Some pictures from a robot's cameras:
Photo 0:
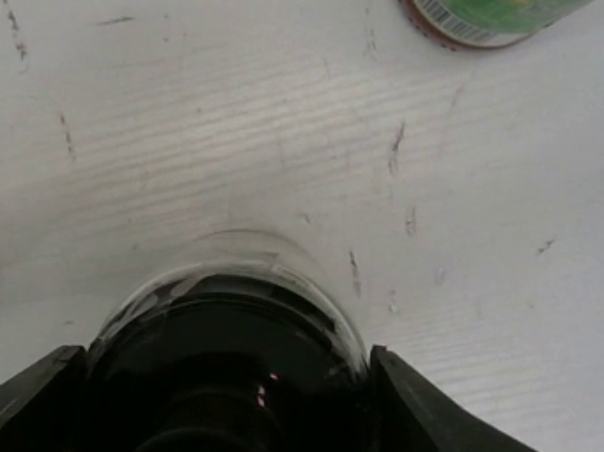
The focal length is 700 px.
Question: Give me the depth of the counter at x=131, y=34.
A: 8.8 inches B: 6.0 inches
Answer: A

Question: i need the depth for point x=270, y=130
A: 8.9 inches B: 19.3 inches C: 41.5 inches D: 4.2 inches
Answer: A

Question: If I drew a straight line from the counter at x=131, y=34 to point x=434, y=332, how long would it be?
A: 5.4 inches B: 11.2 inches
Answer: A

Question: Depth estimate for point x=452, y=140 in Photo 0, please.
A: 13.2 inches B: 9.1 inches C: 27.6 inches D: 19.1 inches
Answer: B

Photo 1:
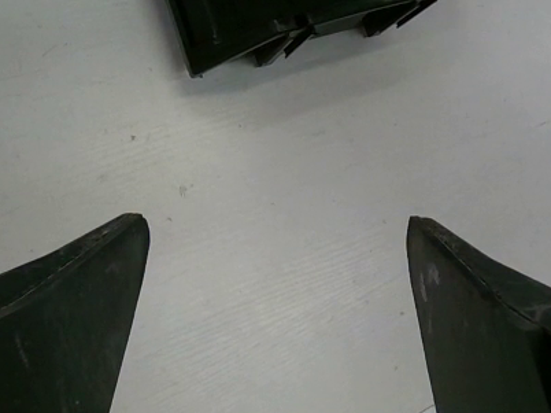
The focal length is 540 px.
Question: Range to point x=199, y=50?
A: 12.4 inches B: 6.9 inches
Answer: A

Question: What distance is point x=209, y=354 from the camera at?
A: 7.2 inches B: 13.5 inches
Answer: B

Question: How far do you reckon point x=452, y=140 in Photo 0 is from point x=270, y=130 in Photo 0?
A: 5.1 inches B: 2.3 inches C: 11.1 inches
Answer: B

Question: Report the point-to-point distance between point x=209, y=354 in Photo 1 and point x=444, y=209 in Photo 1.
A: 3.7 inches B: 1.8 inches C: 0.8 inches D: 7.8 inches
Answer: D

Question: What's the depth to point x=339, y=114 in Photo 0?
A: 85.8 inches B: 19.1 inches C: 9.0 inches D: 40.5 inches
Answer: C

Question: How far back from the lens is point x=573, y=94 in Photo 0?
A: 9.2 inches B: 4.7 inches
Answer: A

